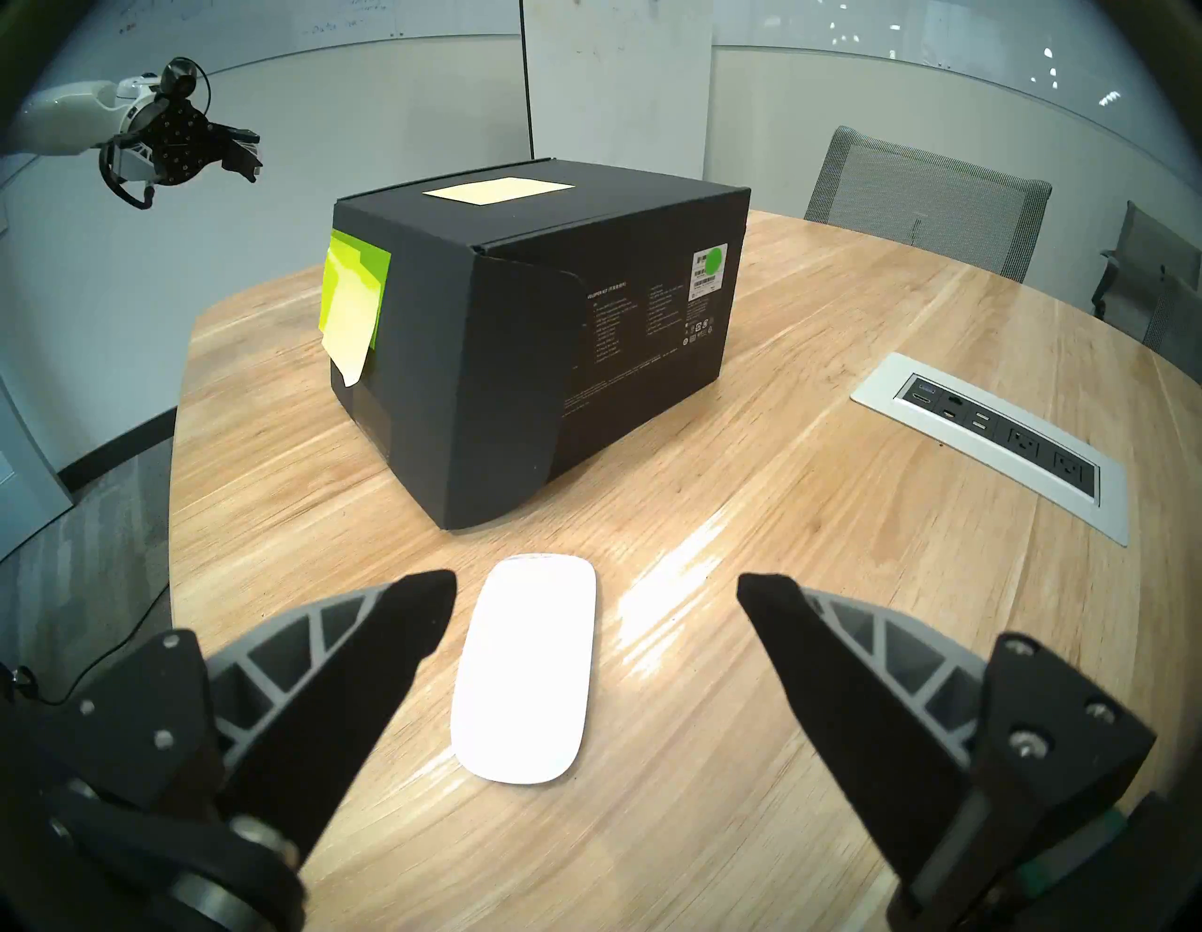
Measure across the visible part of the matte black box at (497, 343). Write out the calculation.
True size ≈ 25.9 cm
Edge pixels: (373, 341), (724, 349)
Apparent size = sqrt((724 - 373)^2 + (349 - 341)^2) = 351 px
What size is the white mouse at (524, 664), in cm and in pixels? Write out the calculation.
True size ≈ 10.9 cm
Edge pixels: (509, 783), (539, 553)
Apparent size = sqrt((539 - 509)^2 + (783 - 553)^2) = 232 px
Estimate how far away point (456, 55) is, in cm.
164.6
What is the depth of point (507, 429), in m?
0.24
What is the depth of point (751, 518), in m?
0.28
